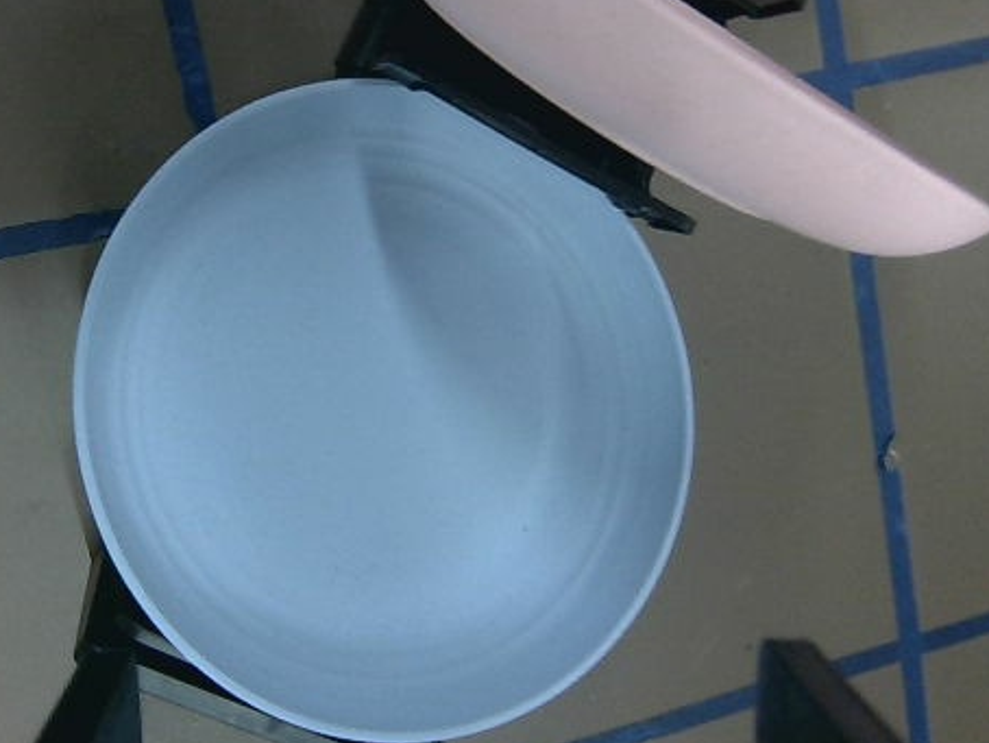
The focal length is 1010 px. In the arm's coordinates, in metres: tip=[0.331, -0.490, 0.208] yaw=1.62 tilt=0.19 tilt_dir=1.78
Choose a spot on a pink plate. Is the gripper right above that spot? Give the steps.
Pink plate: at (639, 44)
Where the gripper would land: (300, 438)
Error right in the picture ≈ 0.045 m
Error up in the picture ≈ 0.103 m
Picture right, in the arm's axes = (cos(yaw), sin(yaw)) = (cos(1.62), sin(1.62)) = (-0.049, 0.999)
Picture up, in the arm's axes = (-sin(yaw), cos(yaw)) = (-0.999, -0.049)
Move = error right × picture right + error up × picture up = 0.045 × (-0.049, 0.999) + 0.103 × (-0.999, -0.049) = (-0.105, 0.040) m
New position = tip + move = (0.331, -0.490) + (-0.105, 0.040) = (0.226, -0.450) m
Distance to move = √((-0.105)² + 0.040²) = 0.112 m
Lined up (within 0.02 m)? 0.112 ≥ 0.02, so no
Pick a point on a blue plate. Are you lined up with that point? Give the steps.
Blue plate: at (375, 415)
Where the gripper would land: (300, 438)
Error right in the picture ≈ 0.025 m
Error up in the picture ≈ 0.007 m
Picture right, in the arm's axes = (cos(yaw), sin(yaw)) = (cos(1.62), sin(1.62)) = (-0.049, 0.999)
Picture up, in the arm's axes = (-sin(yaw), cos(yaw)) = (-0.999, -0.049)
Move = error right × picture right + error up × picture up = 0.025 × (-0.049, 0.999) + 0.007 × (-0.999, -0.049) = (-0.008, 0.025) m
New position = tip + move = (0.331, -0.490) + (-0.008, 0.025) = (0.323, -0.465) m
Distance to move = √((-0.008)² + 0.025²) = 0.026 m
Lined up (within 0.02 m)? 0.026 ≥ 0.02, so no
